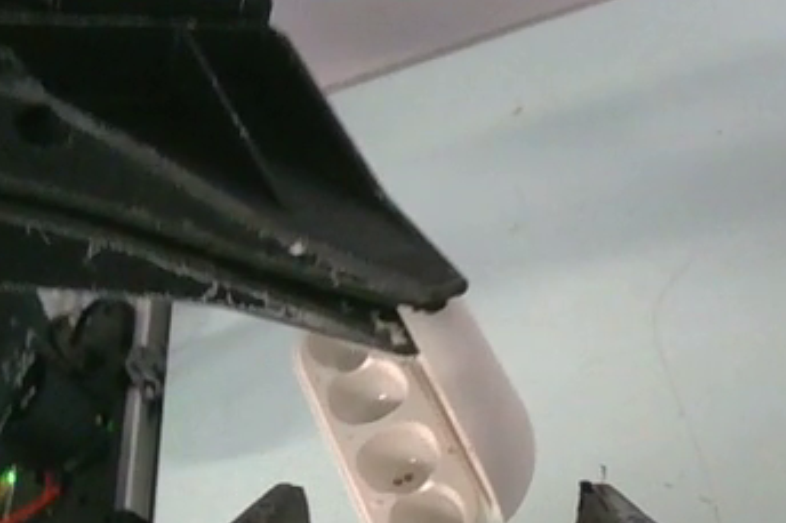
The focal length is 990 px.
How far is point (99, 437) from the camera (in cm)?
59.4
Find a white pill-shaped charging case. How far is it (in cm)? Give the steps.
Pixel: (421, 414)
Edge pixels: (340, 476), (518, 398)
Apparent size = sqrt((518 - 340)^2 + (476 - 398)^2) = 194 px
Actual size ≈ 4.0 cm
Distance = focal length * actual size / apparent size = 990 * 4.0 / 194 = 20.4 cm
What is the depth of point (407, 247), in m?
0.20
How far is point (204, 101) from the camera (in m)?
0.20
